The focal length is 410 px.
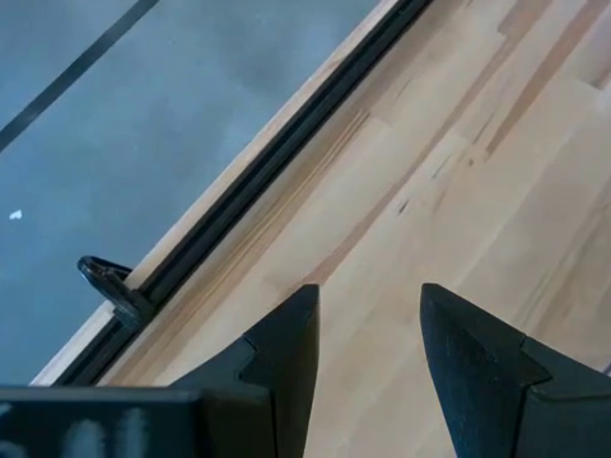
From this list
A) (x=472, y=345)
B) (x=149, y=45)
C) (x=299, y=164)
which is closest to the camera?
(x=472, y=345)

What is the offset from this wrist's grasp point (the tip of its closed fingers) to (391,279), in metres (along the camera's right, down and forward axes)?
(0.053, 0.022, 0.229)

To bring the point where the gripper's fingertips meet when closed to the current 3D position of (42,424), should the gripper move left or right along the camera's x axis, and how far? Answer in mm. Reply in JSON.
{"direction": "left", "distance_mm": 42}

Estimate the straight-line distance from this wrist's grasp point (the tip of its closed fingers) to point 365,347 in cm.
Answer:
23.1

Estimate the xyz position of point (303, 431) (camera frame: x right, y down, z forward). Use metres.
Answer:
(0.000, 0.042, 0.085)

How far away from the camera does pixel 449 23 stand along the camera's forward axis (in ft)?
1.32

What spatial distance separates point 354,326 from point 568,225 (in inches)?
7.70

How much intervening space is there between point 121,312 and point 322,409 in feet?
0.58

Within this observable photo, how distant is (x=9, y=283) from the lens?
144.6 cm

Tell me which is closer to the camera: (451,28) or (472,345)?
(472,345)

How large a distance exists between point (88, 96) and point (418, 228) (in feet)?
5.47

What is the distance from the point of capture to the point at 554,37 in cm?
37.8

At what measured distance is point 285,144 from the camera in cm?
37.3

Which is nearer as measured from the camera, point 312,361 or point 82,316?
point 312,361

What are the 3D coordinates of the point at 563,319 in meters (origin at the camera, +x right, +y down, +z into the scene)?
(0.200, 0.071, 0.303)

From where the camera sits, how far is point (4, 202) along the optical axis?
5.087 feet

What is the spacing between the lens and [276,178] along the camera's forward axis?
0.38 m

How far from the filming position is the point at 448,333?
0.08 metres

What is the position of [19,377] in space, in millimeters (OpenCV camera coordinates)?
(-888, 463, 1342)

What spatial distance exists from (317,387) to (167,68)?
5.175 feet

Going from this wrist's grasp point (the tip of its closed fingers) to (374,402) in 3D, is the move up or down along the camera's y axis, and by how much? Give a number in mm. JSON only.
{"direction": "down", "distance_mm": 113}

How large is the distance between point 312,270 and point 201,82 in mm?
1400

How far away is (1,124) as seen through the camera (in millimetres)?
1669

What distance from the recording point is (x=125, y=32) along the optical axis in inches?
67.27

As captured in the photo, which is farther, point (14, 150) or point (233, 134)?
point (14, 150)

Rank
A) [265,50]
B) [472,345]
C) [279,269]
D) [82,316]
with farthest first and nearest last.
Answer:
[265,50]
[82,316]
[279,269]
[472,345]

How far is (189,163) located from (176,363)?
1.20 m
